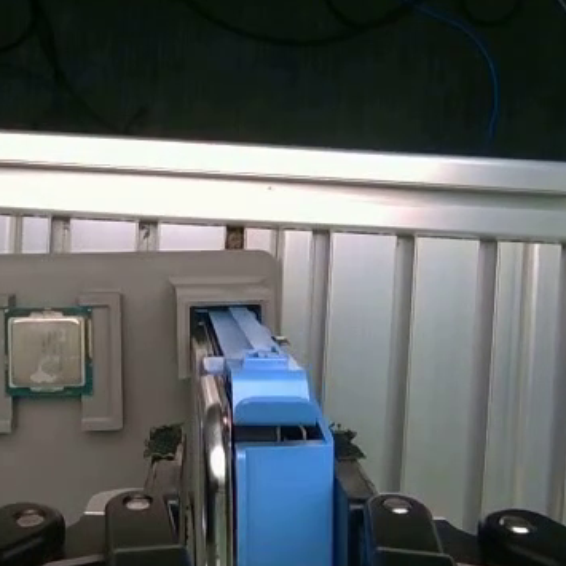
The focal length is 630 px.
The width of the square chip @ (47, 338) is 3 cm.
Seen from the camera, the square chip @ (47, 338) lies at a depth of 27 cm.
